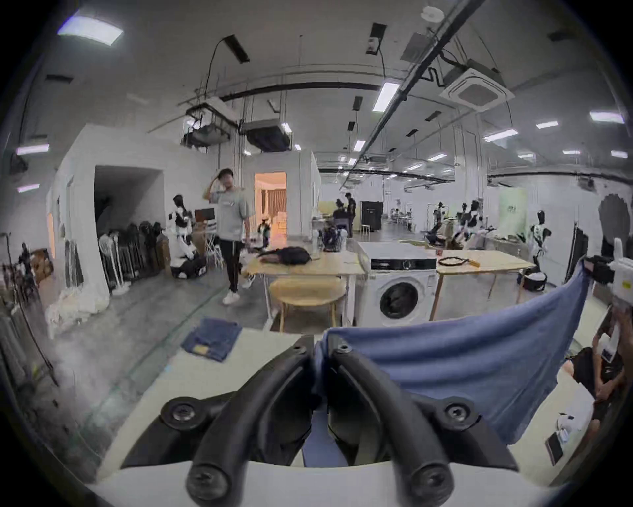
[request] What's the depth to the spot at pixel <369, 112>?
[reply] Looks like 607 centimetres.
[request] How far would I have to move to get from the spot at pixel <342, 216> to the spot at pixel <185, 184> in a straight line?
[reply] Best guess: 471 centimetres.
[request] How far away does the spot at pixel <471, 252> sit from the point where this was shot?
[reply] Roughly 190 centimetres.
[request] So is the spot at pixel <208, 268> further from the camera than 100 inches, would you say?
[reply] yes
